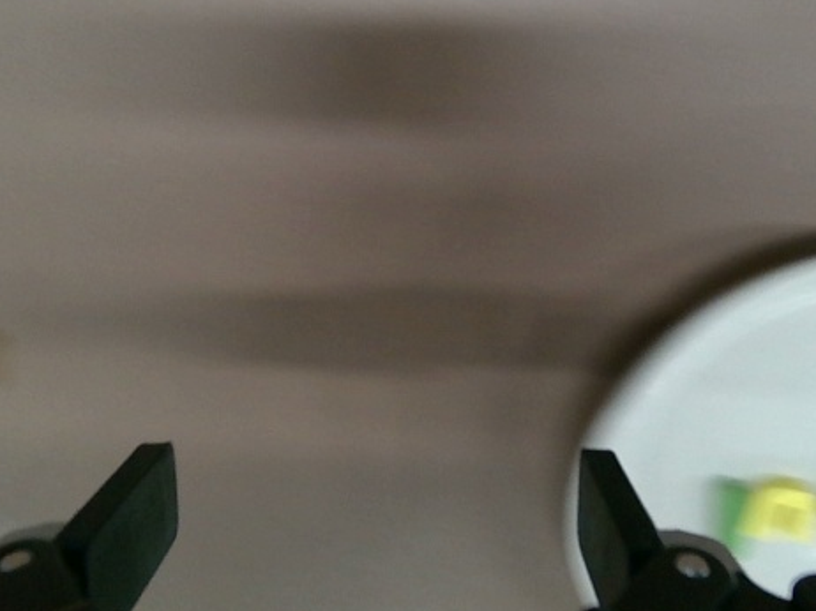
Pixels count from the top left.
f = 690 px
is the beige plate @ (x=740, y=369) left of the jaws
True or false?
False.

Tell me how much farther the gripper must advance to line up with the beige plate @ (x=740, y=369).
7.4 centimeters.

